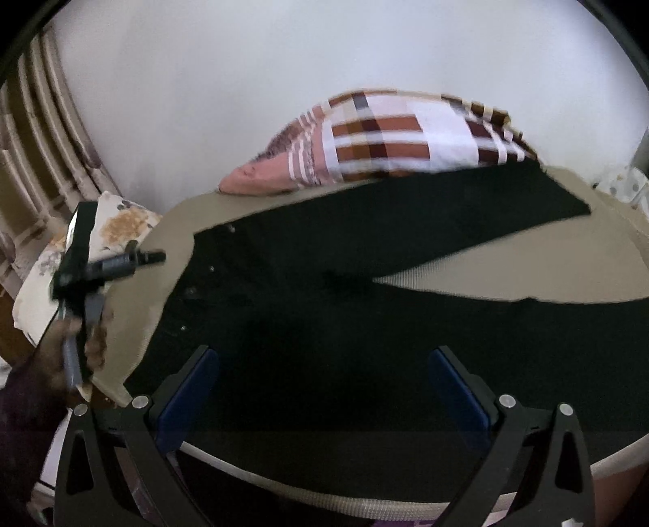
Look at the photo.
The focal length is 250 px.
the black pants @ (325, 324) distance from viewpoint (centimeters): 23.7
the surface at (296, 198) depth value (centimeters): 46.9
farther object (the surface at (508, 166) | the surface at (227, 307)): surface at (508, 166)
